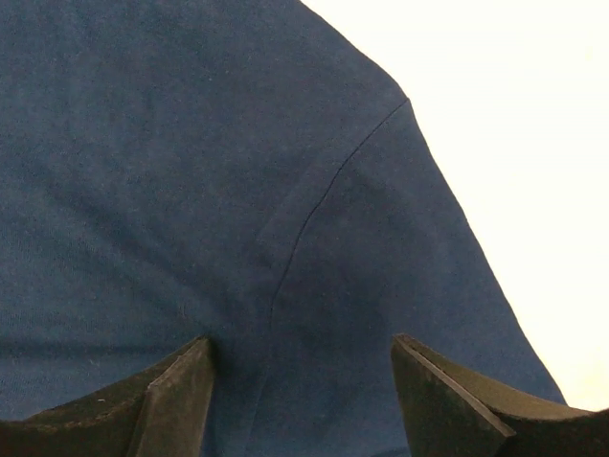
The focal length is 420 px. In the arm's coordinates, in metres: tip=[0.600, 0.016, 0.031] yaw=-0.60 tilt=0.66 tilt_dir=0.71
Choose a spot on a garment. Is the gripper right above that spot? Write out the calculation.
Garment: pixel (170, 182)
Going straight down, the gripper lands at: (301, 335)
Gap right in the picture ≈ -0.043 m
Gap up in the picture ≈ 0.054 m
Picture right, in the arm's axes = (cos(yaw), sin(yaw)) = (cos(-0.60), sin(-0.60)) = (0.825, -0.565)
Picture up, in the arm's axes = (-sin(yaw), cos(yaw)) = (0.565, 0.825)
Move = gap right × picture right + gap up × picture up = -0.043 × (0.825, -0.565) + 0.054 × (0.565, 0.825) = (-0.005, 0.069) m
Goal = tip + move = (0.600, 0.016) + (-0.005, 0.069) = (0.595, 0.085) m
Distance to move = √((-0.005)² + 0.069²) = 0.069 m
Lined up (within 0.02 m)? 0.069 ≥ 0.02, so no
